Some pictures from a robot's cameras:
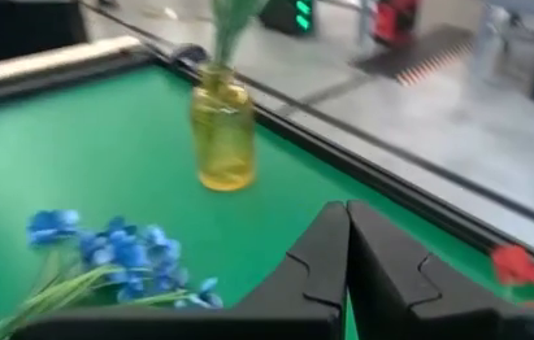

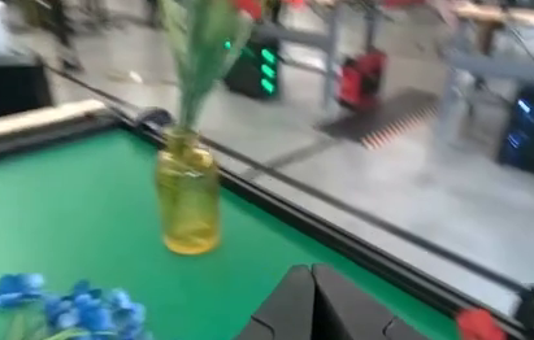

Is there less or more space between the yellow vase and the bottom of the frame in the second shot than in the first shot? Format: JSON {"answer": "less"}
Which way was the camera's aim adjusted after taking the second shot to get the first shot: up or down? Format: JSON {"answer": "down"}
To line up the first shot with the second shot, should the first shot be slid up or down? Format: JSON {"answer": "down"}
